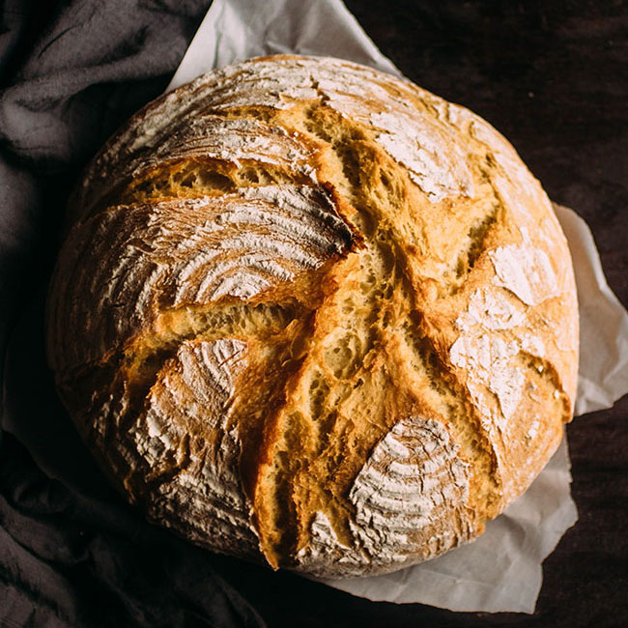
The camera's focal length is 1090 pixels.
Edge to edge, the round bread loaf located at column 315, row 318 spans 9.3 inches.
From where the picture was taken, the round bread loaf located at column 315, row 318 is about 17.9 inches away.
